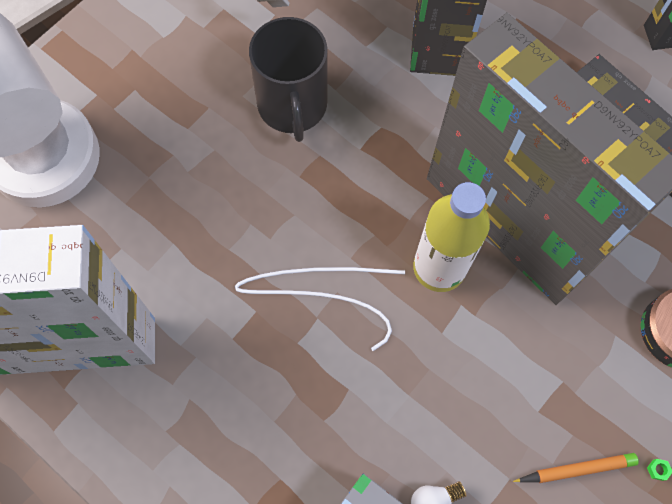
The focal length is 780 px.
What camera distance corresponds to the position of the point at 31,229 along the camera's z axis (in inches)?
23.59

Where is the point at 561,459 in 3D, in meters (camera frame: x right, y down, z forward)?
(0.233, 0.214, 0.812)

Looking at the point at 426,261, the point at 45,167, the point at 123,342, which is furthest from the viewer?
the point at 45,167

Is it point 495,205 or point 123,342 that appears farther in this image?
point 495,205

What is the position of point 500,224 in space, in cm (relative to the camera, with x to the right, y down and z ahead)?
(17.7, -3.0, 84.4)

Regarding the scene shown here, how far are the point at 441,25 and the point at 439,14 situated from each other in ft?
0.06

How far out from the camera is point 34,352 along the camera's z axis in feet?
2.48

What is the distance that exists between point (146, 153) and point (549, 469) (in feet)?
1.87

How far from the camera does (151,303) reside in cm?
86.4

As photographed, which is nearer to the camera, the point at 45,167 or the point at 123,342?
the point at 123,342

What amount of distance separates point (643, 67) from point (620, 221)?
40.2 centimetres

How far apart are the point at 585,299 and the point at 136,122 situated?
0.56 m

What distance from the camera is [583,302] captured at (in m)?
0.87

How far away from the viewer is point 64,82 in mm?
959

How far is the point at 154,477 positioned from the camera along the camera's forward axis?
0.80 m

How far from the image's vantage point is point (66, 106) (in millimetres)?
908

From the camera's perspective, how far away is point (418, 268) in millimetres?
853
